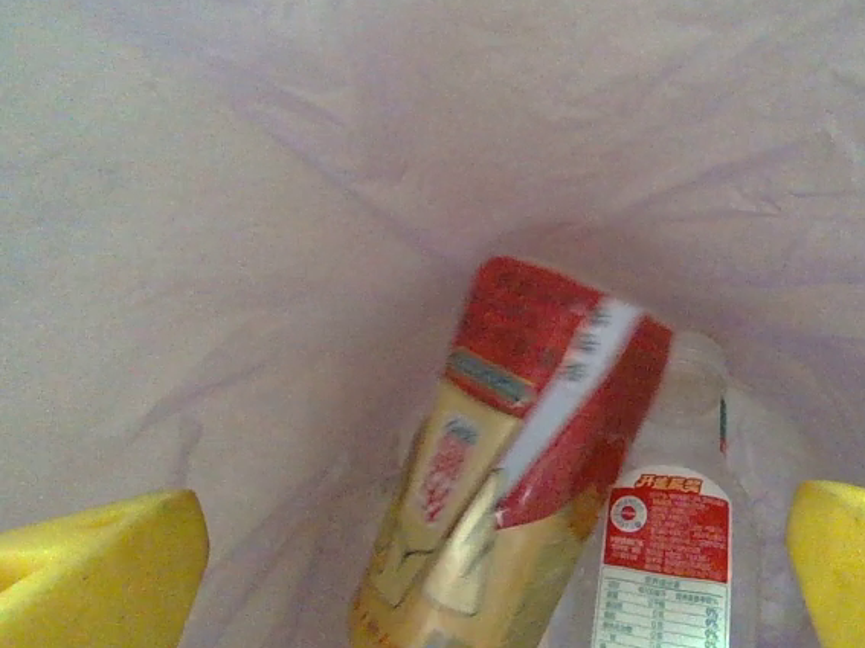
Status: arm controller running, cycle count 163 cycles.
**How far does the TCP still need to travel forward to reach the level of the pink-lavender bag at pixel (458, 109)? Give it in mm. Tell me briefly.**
About 65 mm along the axis.

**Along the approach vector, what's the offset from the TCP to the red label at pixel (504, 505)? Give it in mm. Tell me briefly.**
Roughly 69 mm ahead of the tips.

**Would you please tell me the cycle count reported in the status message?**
The reported cycle count is 163 cycles.

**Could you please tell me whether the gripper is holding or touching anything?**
The gripper doesn't appear to be holding anything, as its yellow fingers are wide apart.

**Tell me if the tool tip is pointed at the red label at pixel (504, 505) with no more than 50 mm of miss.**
no

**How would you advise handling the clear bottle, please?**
Grip it gently around its body, since squeezing too hard could crush it.

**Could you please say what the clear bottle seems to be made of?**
Transparent plastic

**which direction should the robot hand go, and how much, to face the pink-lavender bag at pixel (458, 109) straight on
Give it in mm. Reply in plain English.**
8 mm to the left and 53 mm up in the gripper's own frame.

